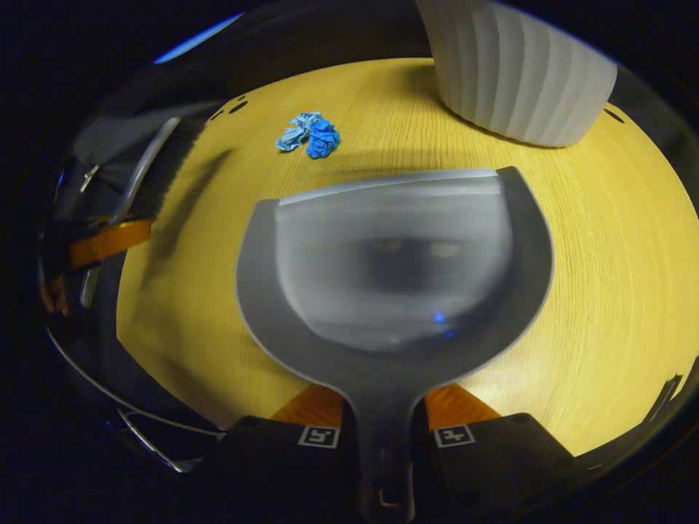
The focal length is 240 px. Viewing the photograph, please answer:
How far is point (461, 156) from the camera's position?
7.00 inches

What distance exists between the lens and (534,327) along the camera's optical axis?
115 mm

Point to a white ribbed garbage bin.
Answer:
[520, 73]

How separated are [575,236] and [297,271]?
22.9cm

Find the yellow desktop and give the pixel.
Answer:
[604,291]

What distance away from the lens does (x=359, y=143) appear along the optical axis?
0.698 ft

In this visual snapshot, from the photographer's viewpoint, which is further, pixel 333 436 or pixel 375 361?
pixel 375 361

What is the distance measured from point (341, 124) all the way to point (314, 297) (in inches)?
8.79

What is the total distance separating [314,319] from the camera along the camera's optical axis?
6.24 inches

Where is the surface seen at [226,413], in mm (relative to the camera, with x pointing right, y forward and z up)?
(-137, 167, -175)

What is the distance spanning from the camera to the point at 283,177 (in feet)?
0.741

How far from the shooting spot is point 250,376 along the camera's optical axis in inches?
6.80

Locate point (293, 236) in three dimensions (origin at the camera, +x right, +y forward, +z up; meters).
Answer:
(-0.045, 0.183, 0.024)

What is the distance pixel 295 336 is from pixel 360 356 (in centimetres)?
4.4

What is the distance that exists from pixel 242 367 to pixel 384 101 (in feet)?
1.229

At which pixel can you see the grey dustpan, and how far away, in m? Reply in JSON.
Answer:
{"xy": [393, 262], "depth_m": 0.156}

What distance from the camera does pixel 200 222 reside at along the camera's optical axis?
0.817ft

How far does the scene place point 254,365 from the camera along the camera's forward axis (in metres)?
0.174

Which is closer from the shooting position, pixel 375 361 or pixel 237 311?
pixel 375 361
